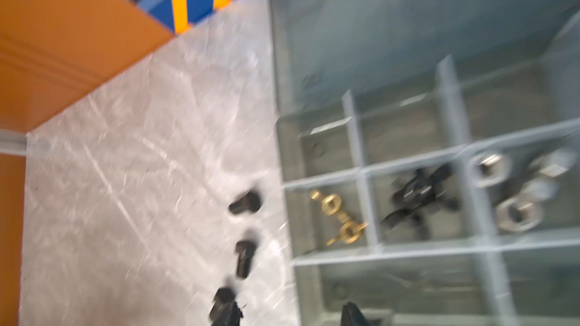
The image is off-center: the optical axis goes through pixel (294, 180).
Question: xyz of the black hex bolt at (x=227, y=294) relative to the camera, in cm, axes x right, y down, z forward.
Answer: (-7.7, 13.3, 29.7)

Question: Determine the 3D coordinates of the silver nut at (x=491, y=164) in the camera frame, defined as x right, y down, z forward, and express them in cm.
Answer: (15.2, -1.0, 18.1)

